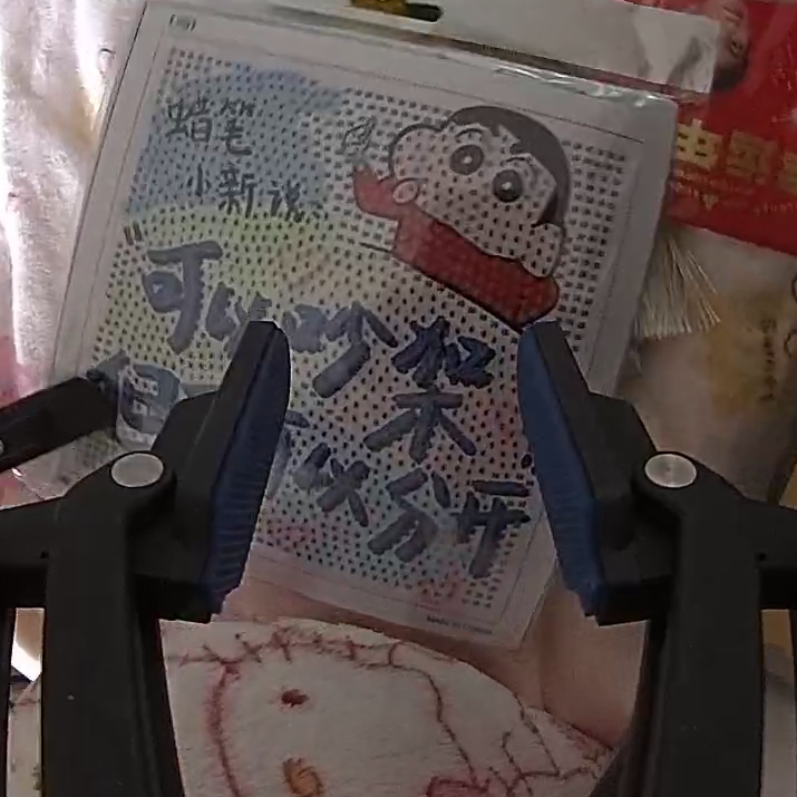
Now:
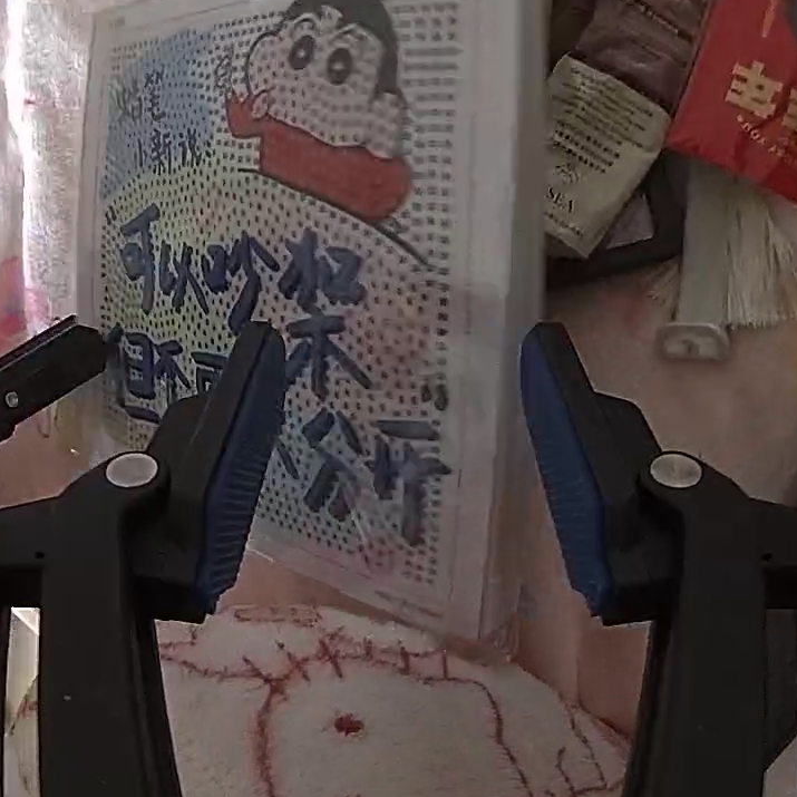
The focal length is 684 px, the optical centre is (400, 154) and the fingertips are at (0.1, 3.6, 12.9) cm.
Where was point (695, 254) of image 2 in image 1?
[604, 280]
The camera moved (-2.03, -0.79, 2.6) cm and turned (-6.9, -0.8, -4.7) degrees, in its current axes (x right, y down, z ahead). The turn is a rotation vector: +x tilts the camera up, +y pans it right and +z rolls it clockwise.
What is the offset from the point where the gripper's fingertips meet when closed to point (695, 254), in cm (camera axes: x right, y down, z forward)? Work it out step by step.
Same point in image 1: (604, 280)
Lens distortion: too large to triangulate
Depth by eye ≈ 17.6 cm
Right of the camera ≈ 8.2 cm
Down from the camera ≈ 2.8 cm
From the fingertips = (right, down, depth) − fingertips = (8.2, 2.8, 17.6) − (0.1, 3.6, 12.9) = (8.1, -0.8, 4.7) cm
Is that point where the fingertips would close? no
